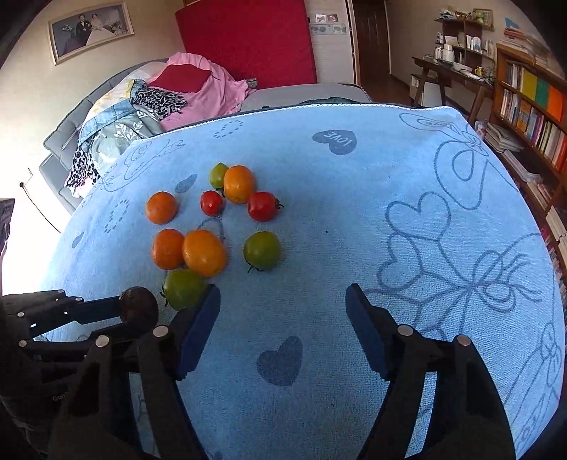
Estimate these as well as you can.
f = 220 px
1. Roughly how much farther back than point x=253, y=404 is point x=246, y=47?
About 196.8 centimetres.
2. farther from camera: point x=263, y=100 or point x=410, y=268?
Point x=263, y=100.
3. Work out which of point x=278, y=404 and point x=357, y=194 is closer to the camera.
Point x=278, y=404.
